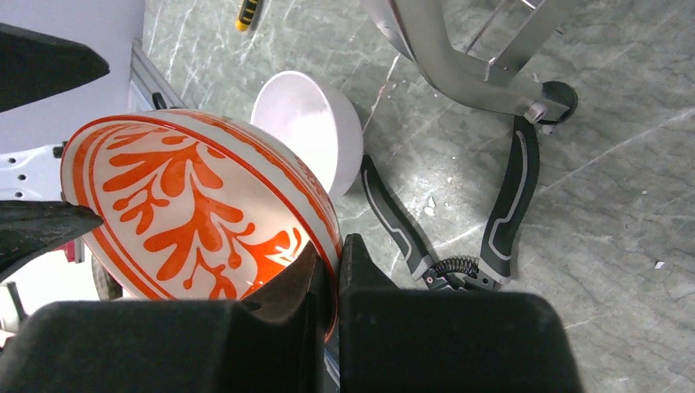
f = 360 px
How far is the spot at (665, 90) from where the picture was taken?
164 mm.
How far is the spot at (610, 264) from where the picture was taken?
188 mm.
How far is the spot at (557, 280) from where the picture was taken?
207 mm.
How far is the spot at (487, 179) from where the picture was taken?
227 mm.
How far is the spot at (289, 298) from where the picture was taken?
78 mm.
How far is the spot at (38, 71) from where the picture was taken?
136 mm.
Compute the depth of the spot at (578, 97) in camera coordinates.
187 mm.
Distance of the spot at (610, 264) relative to the spot at (289, 298)?
187 mm.
